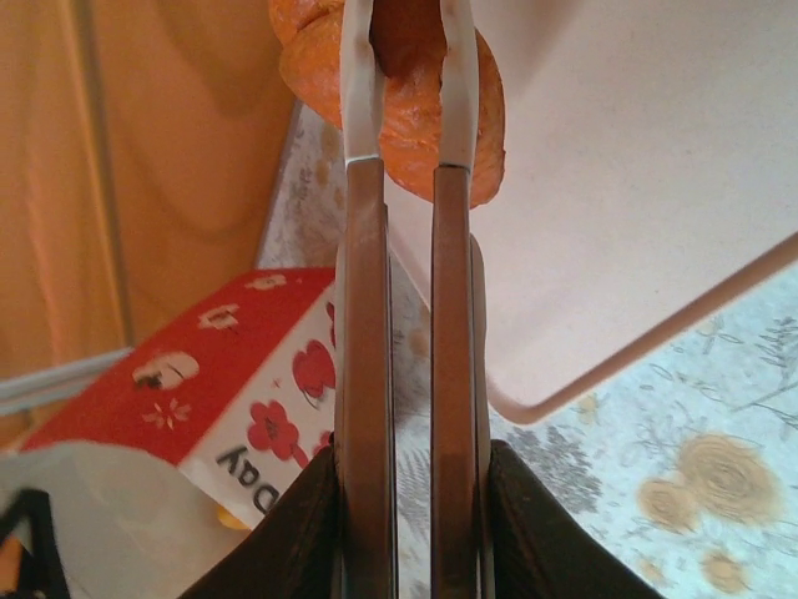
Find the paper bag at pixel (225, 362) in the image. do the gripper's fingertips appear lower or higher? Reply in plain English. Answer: In the image, the gripper's fingertips appear lower than the paper bag at pixel (225, 362).
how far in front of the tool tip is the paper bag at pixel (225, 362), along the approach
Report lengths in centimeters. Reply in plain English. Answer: Depth-wise, along the approach, the paper bag at pixel (225, 362) lies in front of the fingers by 18.7 cm.
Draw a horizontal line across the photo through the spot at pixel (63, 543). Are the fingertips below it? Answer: No.
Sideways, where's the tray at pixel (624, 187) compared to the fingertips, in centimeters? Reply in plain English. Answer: The horizontal offset in the image from the tool tip to the tray at pixel (624, 187) is 10.8 cm right.
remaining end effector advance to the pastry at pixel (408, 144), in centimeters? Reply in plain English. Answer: Along the gripper's pointing direction, the pastry at pixel (408, 144) lies ahead of the fingertips by 8.3 cm.
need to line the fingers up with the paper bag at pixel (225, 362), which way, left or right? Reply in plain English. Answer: The paper bag at pixel (225, 362) is positioned to the gripper's left.
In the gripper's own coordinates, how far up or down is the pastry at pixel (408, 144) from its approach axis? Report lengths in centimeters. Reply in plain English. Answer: In the end effector's frame, the vertical correction needed to align with the pastry at pixel (408, 144) is 4.9 cm up.
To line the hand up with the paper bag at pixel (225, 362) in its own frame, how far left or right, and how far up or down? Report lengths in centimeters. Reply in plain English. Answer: To line the gripper up with the paper bag at pixel (225, 362) in its own frame, it should move 11.5 cm left and 10.1 cm down.
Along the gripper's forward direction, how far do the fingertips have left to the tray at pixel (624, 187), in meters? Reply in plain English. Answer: In the gripper's forward direction, the gap from the tips to the tray at pixel (624, 187) measures 0.169 m.
